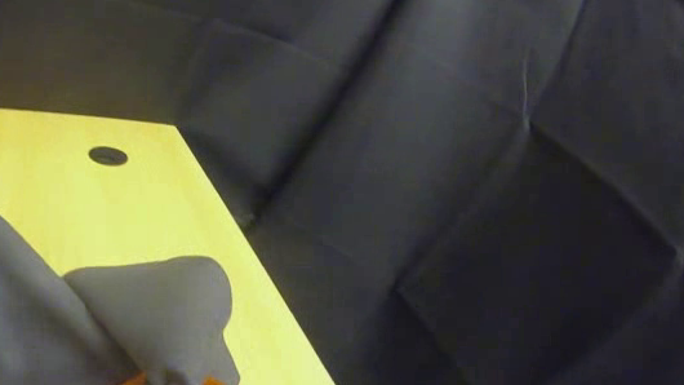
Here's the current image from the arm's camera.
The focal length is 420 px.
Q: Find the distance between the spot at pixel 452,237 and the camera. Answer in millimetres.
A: 620 mm
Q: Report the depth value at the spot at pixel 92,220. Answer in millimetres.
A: 359 mm
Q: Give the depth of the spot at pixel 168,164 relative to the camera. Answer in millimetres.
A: 534 mm
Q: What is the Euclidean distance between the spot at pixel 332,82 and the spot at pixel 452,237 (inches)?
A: 13.2 in
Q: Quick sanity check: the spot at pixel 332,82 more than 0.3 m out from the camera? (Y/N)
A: Y
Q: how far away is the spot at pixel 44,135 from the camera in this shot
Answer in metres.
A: 0.452 m
